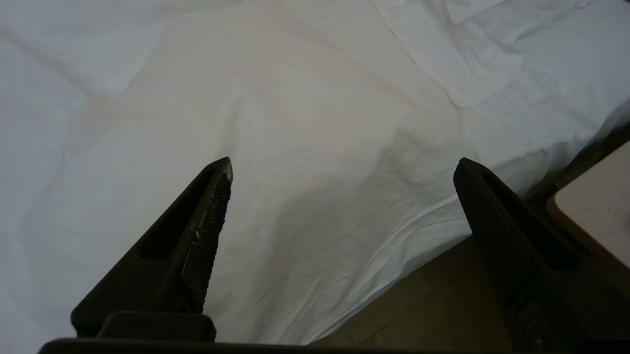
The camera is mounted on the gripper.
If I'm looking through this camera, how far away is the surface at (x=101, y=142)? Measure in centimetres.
25.0
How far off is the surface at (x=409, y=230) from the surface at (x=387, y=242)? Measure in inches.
1.1
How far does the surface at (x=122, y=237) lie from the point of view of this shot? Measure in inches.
8.7
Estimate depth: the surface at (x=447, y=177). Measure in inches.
12.0
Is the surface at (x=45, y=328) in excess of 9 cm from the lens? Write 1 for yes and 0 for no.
1
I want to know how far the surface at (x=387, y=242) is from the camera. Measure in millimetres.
315
